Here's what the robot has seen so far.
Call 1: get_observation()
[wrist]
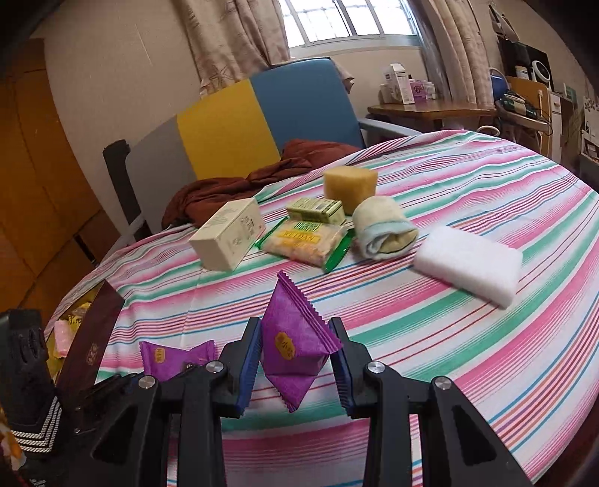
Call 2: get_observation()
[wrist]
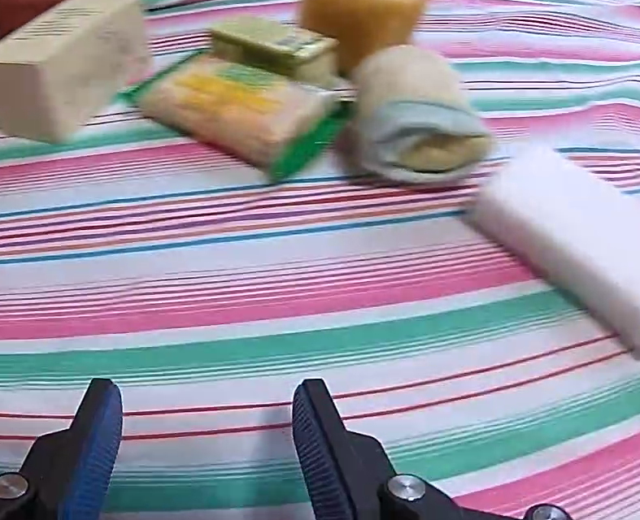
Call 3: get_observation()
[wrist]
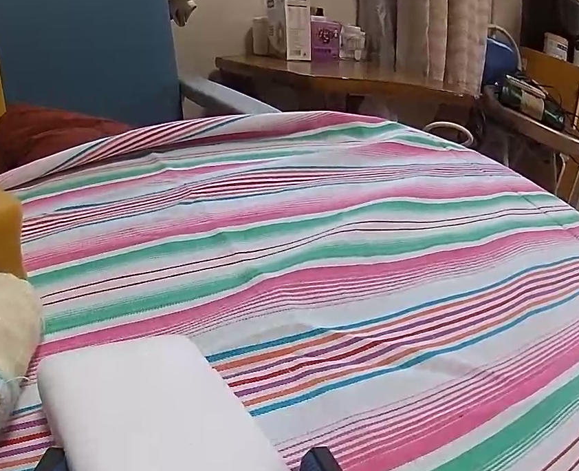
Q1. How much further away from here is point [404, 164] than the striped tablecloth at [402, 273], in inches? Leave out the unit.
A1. 7.0

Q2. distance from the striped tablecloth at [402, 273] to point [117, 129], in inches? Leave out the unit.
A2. 19.0

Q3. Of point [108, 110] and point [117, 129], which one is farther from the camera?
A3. point [108, 110]

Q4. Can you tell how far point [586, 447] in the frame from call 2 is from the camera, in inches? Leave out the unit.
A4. 5.4

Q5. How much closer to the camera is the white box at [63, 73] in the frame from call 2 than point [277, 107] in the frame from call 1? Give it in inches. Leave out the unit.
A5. 23.3

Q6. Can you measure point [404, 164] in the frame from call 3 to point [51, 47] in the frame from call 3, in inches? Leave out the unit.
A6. 29.6

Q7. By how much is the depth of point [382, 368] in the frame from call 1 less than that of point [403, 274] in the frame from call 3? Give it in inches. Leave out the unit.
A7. 6.2

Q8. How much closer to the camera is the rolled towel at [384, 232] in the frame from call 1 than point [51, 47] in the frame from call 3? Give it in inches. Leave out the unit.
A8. 21.6

